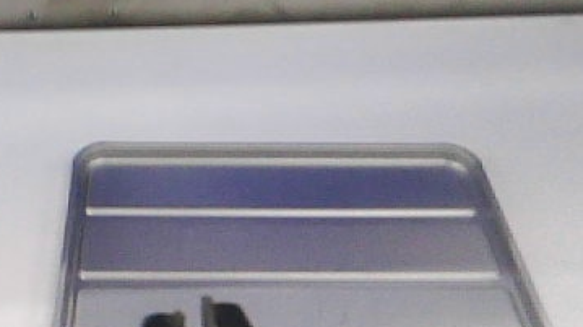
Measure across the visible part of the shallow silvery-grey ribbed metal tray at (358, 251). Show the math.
Real span ≈ 23.5 cm
Edge pixels: (64, 252), (515, 252)
Span in the image = 515 - 64 = 451 px
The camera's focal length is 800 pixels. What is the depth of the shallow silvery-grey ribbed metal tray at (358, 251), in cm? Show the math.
Depth = focal length * real span / span in the image = 800 * 23.5 / 451 = 41.7 cm
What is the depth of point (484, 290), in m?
0.41
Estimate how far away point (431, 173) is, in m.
0.47
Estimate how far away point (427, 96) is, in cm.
52.1
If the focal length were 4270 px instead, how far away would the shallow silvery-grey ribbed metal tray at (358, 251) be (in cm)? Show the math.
Depth = focal length * real span / span in the image = 4270 * 23.5 / 451 = 222.5 cm
